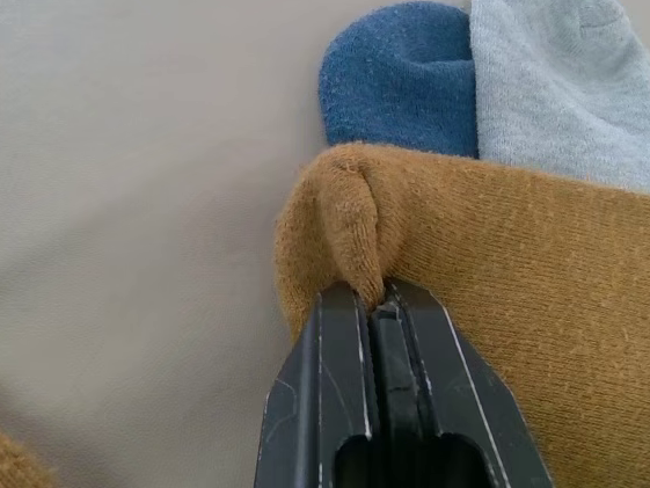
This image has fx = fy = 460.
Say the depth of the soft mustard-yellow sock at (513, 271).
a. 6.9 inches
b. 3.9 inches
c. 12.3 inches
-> b. 3.9 inches
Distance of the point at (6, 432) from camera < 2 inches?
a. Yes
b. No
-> b. No
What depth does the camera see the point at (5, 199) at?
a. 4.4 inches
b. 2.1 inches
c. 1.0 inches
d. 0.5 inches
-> a. 4.4 inches
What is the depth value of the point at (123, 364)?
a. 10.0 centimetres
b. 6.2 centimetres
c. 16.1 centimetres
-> a. 10.0 centimetres
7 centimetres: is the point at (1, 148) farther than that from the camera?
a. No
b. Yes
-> b. Yes
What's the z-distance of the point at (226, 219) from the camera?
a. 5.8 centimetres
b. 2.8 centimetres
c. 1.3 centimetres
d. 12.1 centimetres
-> d. 12.1 centimetres
